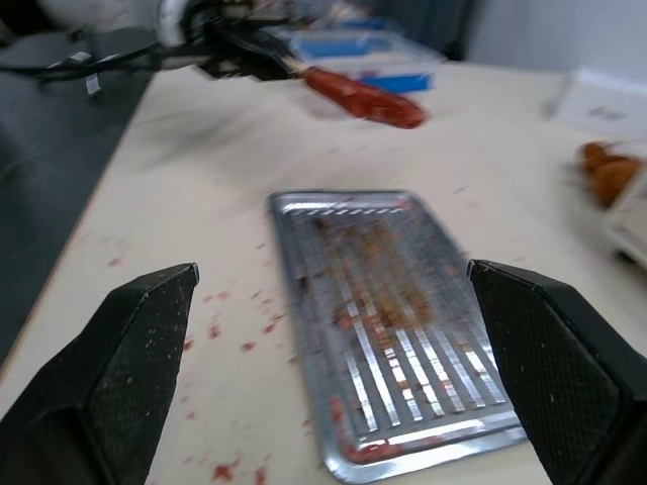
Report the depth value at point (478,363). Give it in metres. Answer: 0.236
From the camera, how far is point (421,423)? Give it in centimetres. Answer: 20.0
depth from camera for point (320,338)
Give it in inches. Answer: 9.2
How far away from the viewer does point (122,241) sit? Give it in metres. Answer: 0.285
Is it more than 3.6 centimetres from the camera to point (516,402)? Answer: Yes.
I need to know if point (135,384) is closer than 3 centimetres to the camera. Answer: No.
